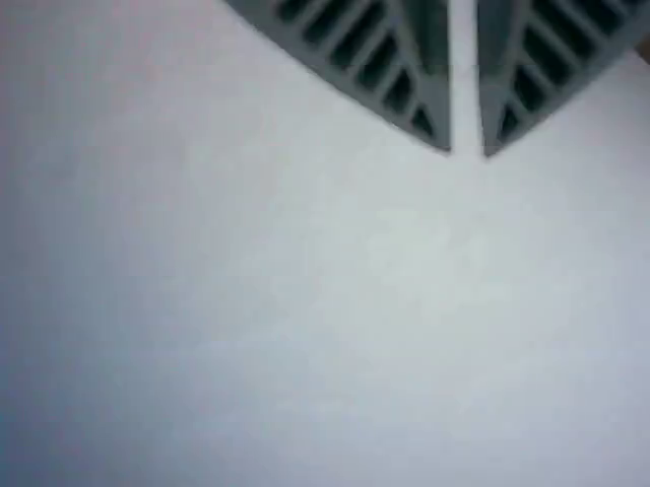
How far is pixel (460, 450) away from pixel (644, 84) in metres? Leave out the unit. 0.206
Which one is deeper in the image, pixel (149, 464) or pixel (61, 174)? pixel (61, 174)
Tell me if pixel (644, 84) is beyond 0.5 m from the camera. Answer yes or no. no
Quick check: how far is pixel (432, 344) from pixel (61, 174) in metres? Leave out the unit. 0.186
Which is the far one, pixel (460, 450) or pixel (72, 287)? pixel (72, 287)
i need the depth for pixel (432, 344)
In metres, please. Leave out the unit. 0.176
need distance pixel (72, 287) to pixel (149, 464)
In metres, please. Leave out the unit. 0.079
Camera-to-pixel (270, 54) range in metres? Leave out the unit. 0.251
